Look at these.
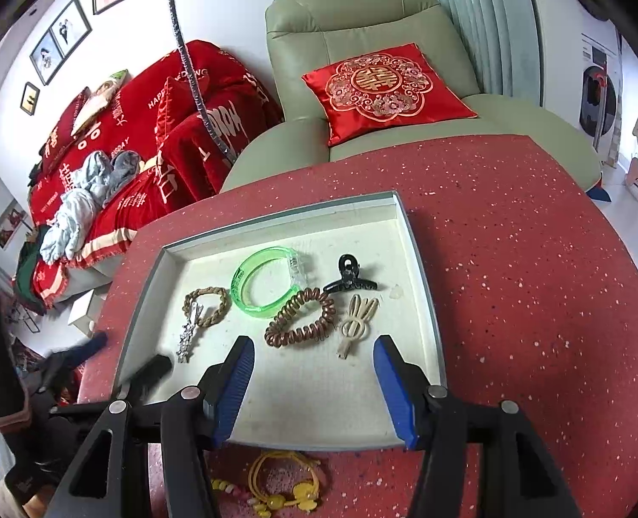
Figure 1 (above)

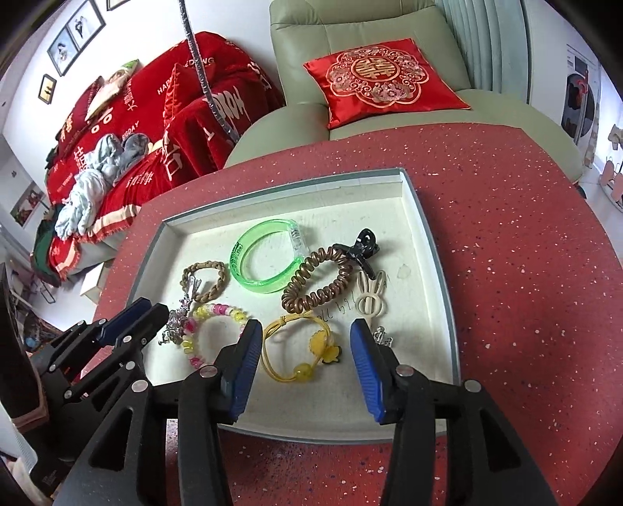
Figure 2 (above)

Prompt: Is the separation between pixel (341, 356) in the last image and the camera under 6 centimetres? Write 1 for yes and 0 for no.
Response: 0

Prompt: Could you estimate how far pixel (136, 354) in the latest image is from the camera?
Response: 12.2 centimetres

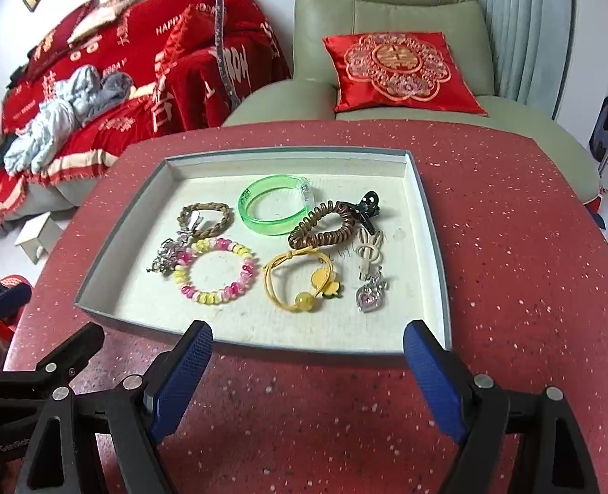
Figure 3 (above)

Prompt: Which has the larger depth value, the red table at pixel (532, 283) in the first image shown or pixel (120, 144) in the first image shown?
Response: pixel (120, 144) in the first image shown

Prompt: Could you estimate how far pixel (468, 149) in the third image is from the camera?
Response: 33.1 centimetres

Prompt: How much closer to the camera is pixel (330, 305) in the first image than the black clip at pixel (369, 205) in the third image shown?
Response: 4.0 centimetres

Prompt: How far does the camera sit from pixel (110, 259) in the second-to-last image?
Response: 115.7 centimetres

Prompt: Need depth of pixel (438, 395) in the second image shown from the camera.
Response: 6.8 centimetres

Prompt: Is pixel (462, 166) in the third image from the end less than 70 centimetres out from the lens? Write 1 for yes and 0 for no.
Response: 1

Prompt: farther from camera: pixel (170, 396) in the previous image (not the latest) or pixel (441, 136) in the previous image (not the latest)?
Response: pixel (441, 136) in the previous image (not the latest)

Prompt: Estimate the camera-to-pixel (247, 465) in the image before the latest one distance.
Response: 12.7 centimetres

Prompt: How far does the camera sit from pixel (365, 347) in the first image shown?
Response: 18.5 centimetres

